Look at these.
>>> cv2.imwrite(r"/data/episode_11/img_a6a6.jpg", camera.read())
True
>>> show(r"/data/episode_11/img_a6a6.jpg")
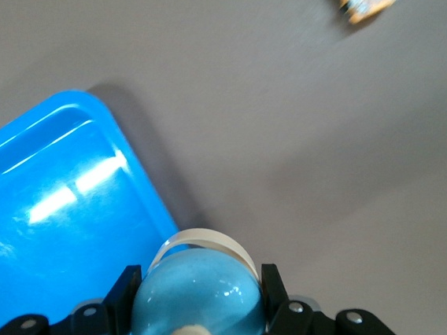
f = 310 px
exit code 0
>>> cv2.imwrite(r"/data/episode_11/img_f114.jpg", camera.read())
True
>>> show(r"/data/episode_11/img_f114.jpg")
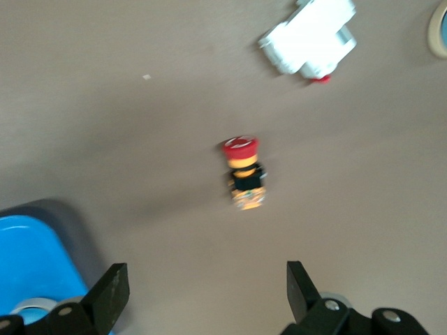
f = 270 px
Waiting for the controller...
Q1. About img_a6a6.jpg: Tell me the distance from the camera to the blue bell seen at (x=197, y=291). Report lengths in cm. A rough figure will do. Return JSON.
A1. {"value_cm": 12}

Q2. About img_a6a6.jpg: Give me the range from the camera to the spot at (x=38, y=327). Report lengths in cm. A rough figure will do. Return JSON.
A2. {"value_cm": 10}

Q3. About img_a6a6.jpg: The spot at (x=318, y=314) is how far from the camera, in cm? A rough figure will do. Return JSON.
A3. {"value_cm": 12}

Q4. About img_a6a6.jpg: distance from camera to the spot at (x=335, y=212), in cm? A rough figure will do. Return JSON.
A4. {"value_cm": 27}

